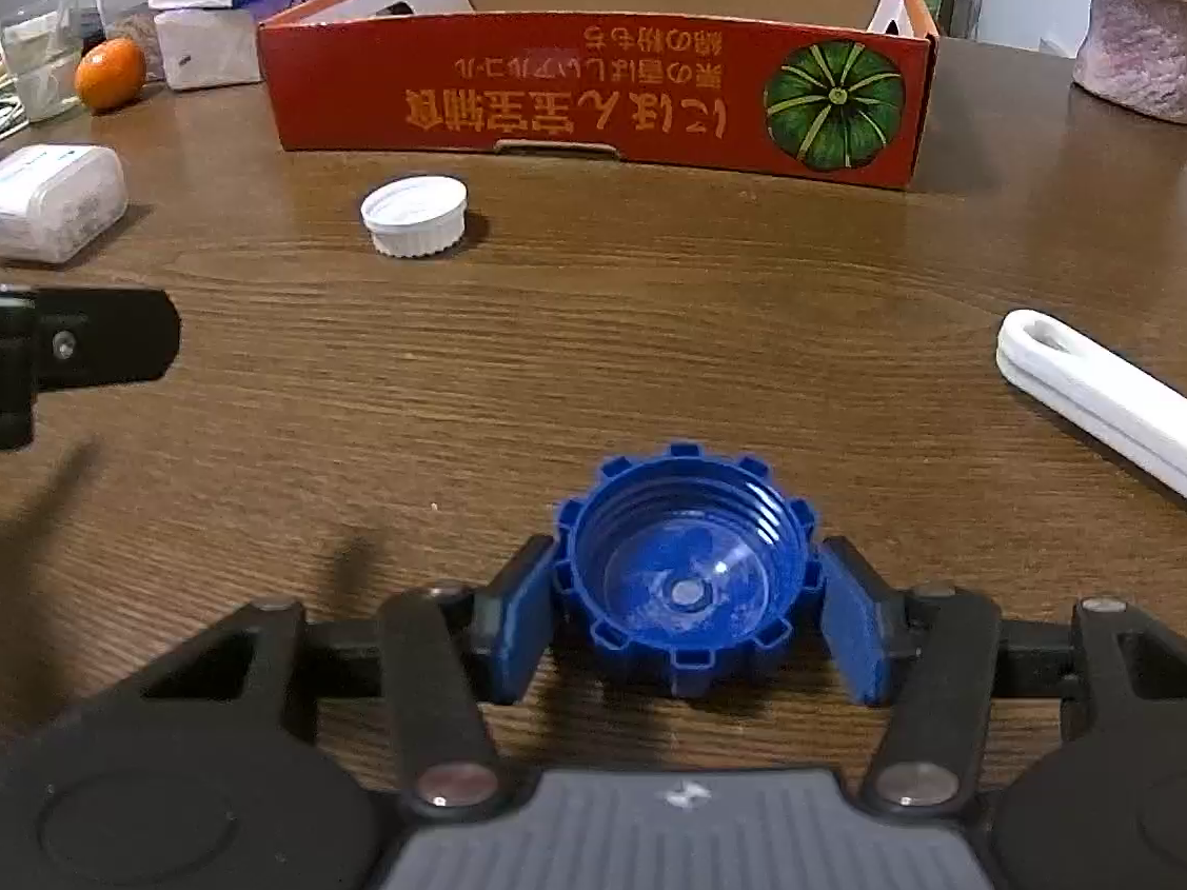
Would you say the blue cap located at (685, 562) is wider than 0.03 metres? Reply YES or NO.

YES

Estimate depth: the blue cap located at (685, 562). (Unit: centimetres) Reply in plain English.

Measured from the camera, the blue cap located at (685, 562) is 14.7 centimetres away.

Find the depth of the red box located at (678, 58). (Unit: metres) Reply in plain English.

The red box located at (678, 58) appears at a camera distance of 0.307 metres.

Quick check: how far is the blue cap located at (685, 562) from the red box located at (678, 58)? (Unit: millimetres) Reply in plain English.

The blue cap located at (685, 562) and the red box located at (678, 58) sit about 230 millimetres from each other.

